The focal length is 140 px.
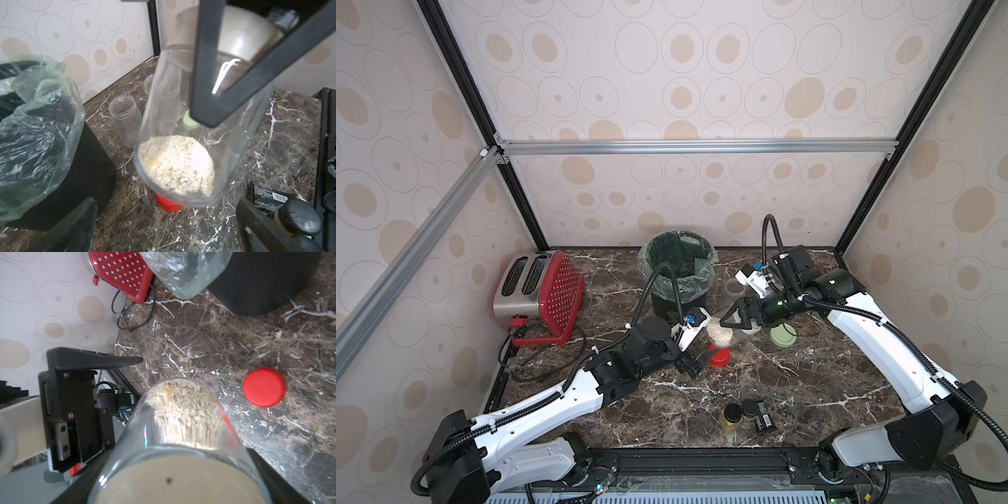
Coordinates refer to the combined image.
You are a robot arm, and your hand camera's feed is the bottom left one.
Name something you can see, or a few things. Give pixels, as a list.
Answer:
- beige lid (181,481)

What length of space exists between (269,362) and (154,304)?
1.304ft

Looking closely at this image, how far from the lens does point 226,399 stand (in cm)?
31.8

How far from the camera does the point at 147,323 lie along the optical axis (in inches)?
20.58

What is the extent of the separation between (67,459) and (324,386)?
1.222 feet

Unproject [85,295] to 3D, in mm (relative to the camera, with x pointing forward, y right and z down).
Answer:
(589, -326, -306)

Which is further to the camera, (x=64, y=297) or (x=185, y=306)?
(x=64, y=297)

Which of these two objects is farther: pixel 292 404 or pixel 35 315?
pixel 35 315

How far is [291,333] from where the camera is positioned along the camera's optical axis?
237mm

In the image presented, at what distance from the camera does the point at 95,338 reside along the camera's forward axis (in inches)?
27.12

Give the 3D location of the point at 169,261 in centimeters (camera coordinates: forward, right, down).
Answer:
(13.0, 0.2, -10.1)

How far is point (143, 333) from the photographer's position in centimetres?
53.7

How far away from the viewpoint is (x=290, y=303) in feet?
0.785

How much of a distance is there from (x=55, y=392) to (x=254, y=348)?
0.327 metres

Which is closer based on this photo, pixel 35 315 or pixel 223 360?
pixel 223 360

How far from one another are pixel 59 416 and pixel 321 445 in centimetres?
36.9

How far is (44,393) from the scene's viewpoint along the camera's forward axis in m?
0.156

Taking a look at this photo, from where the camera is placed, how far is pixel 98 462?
3.38 inches
